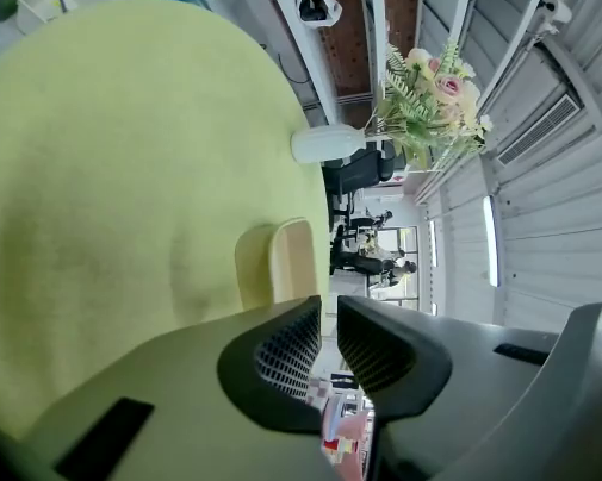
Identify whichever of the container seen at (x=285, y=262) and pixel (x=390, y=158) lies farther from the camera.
pixel (x=390, y=158)
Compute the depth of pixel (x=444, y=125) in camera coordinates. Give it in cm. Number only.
16.5
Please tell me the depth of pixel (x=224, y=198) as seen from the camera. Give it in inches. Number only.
6.7
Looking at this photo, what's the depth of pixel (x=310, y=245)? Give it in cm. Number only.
26.1
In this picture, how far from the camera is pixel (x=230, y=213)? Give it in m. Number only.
0.178
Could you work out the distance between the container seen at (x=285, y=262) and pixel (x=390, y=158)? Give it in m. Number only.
1.728
